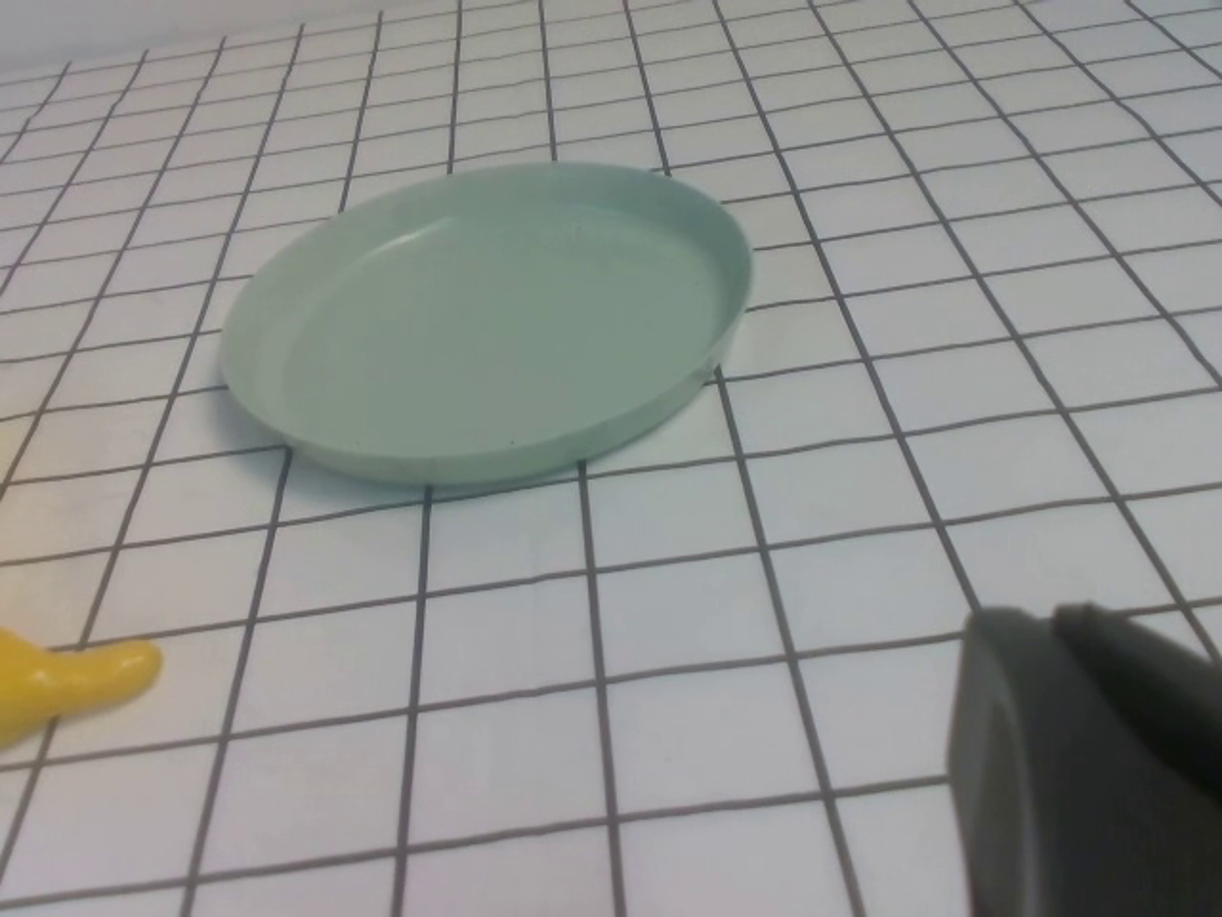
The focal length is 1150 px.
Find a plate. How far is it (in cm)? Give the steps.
Location: (493, 323)
Edge pixels: (222, 366), (749, 285)
Size in pixels = sqrt((749 - 222)**2 + (366 - 285)**2) = 533 px
Actual size ~ 18.6 cm
Depth = focal length * actual size / size in pixels = 1150 * 18.6 / 533 = 40.1 cm
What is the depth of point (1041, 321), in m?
0.40
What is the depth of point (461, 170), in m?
0.53
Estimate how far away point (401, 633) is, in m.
0.33
